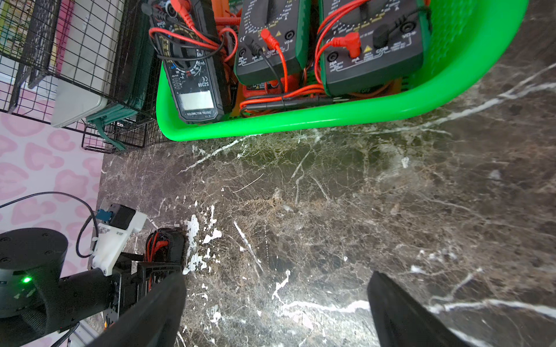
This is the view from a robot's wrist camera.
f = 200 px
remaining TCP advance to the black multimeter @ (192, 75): 17 cm
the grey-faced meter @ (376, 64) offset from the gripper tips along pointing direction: 11 cm
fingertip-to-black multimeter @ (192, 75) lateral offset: left: 9 cm
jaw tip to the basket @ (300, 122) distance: 12 cm
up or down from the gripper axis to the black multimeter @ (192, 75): up
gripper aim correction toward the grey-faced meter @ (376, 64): right: 8 cm; up: 9 cm
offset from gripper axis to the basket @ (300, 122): right: 2 cm; up: 5 cm
